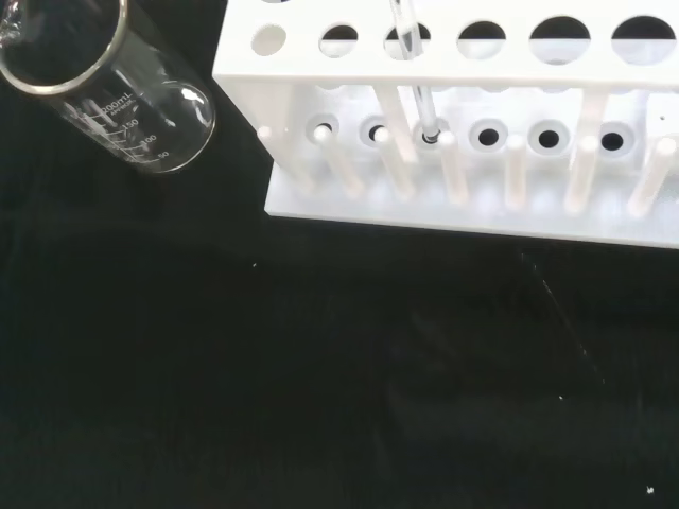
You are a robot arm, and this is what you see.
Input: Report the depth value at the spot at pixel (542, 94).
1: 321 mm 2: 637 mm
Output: 1
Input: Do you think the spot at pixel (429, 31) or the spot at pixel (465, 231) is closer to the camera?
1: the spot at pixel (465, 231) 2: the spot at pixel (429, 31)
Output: 2
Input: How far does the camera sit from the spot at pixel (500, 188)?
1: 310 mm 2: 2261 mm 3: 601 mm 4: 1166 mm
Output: 1
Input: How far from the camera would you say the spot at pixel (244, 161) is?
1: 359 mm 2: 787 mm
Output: 1
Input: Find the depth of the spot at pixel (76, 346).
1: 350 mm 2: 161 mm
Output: 1
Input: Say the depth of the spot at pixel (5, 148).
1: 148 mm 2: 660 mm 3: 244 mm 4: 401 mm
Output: 4
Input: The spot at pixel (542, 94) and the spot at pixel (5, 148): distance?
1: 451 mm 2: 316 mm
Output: 2
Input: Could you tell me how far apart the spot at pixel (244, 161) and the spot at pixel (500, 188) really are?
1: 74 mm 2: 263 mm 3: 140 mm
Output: 3
